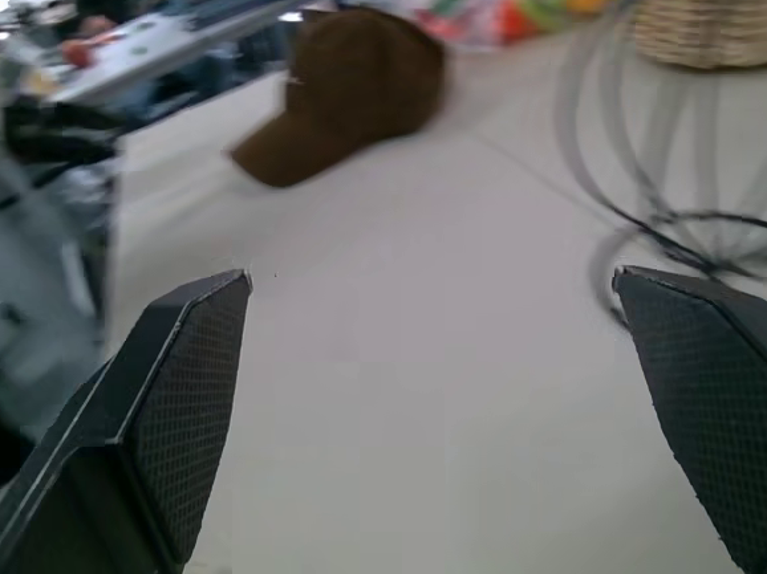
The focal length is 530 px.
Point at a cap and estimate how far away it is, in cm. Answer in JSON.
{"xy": [366, 76], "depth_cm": 53.1}
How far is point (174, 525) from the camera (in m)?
0.07
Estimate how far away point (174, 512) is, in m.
0.07
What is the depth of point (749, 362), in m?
0.07
